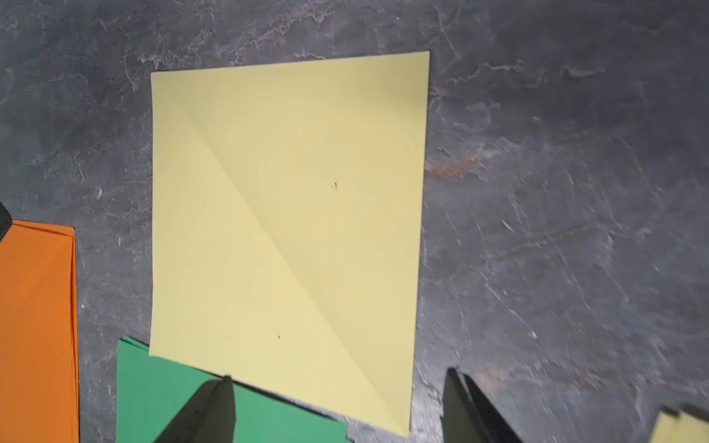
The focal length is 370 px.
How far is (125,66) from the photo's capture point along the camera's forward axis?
0.838 feet

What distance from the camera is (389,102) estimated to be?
197 mm

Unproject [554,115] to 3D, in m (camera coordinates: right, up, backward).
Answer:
(0.091, 0.046, -0.174)

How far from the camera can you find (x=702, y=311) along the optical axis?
16.5cm

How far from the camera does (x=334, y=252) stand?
8.50 inches

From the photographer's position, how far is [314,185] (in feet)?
0.707

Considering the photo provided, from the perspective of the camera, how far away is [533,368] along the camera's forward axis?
18.8 centimetres

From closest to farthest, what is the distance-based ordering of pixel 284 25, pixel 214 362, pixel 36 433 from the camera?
1. pixel 284 25
2. pixel 214 362
3. pixel 36 433

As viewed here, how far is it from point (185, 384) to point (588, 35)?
12.05 inches

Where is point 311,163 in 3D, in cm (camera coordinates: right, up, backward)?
(-2.6, 3.2, -21.5)

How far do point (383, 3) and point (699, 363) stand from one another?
208 millimetres

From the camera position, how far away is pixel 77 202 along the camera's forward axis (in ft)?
0.940

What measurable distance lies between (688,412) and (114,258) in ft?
1.137

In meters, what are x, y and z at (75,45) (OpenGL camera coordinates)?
(-0.219, 0.129, -0.271)

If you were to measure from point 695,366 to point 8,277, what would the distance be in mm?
488

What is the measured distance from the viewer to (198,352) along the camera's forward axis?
0.257m

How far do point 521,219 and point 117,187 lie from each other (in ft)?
0.897

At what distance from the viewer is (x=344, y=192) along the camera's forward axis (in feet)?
0.689

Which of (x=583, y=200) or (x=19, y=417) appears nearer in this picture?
(x=583, y=200)

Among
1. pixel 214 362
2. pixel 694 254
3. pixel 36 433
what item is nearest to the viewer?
pixel 694 254

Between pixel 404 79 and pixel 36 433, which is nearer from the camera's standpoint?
pixel 404 79

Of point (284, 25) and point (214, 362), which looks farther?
point (214, 362)

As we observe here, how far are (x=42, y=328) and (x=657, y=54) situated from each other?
0.456 meters
